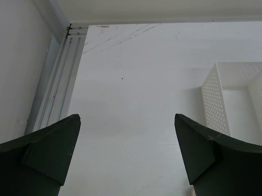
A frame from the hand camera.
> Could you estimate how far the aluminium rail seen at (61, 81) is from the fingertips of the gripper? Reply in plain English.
The distance separating the aluminium rail seen at (61, 81) from the fingertips is 38 cm.
